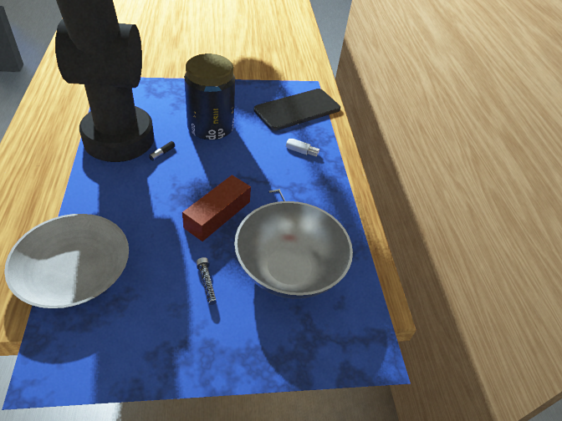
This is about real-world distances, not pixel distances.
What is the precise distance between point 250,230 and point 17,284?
262 mm

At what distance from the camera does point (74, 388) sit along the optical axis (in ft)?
1.41

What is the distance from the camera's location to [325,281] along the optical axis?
0.52 metres

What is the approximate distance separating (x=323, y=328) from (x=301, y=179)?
0.24 metres

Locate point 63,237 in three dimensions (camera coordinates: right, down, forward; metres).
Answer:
(-0.263, 0.033, 0.537)

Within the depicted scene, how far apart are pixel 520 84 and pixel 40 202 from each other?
77.9 cm

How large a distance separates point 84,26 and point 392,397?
49.77 inches

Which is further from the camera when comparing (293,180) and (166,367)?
(293,180)

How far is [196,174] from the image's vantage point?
647mm

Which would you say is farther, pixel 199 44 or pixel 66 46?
pixel 199 44

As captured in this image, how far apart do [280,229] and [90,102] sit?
0.31 meters

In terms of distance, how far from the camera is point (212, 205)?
0.57 m

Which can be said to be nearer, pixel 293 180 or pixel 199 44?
pixel 293 180

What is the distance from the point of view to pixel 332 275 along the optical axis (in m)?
0.53

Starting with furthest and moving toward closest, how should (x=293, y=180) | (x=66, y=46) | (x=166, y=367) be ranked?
1. (x=293, y=180)
2. (x=66, y=46)
3. (x=166, y=367)

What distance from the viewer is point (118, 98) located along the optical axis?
59.6cm

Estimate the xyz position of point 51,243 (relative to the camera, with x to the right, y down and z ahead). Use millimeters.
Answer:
(-273, 39, 530)

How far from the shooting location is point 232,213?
59.4 cm

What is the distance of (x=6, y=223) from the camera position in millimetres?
554

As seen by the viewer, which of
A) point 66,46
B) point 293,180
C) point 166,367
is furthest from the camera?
point 293,180

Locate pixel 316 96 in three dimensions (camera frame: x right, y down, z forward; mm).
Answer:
(62, -201, 798)

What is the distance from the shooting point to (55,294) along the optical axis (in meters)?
0.49

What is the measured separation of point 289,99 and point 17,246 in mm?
481
